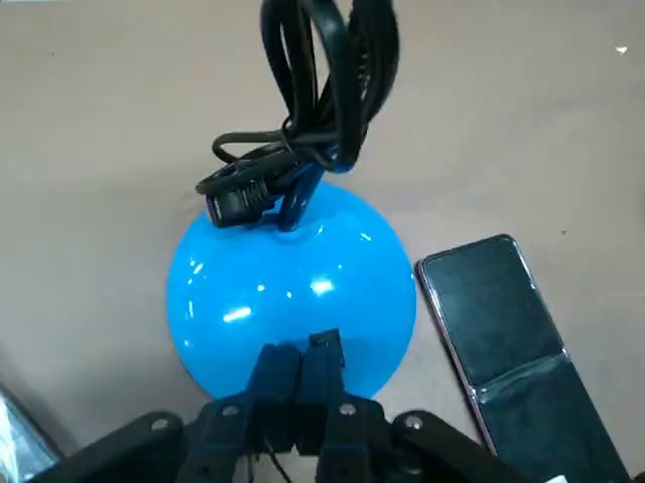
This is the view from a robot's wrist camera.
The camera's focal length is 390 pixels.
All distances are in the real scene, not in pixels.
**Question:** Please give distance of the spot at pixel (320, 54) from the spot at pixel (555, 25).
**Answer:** Approximately 22.8 centimeters.

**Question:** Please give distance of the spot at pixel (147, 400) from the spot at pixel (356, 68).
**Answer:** Approximately 18.8 centimeters.

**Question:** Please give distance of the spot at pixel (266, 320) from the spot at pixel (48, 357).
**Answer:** Approximately 10.7 centimeters.

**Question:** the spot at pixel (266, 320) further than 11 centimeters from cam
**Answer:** Yep

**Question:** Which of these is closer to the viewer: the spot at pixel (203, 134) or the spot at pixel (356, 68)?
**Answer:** Closer: the spot at pixel (356, 68)

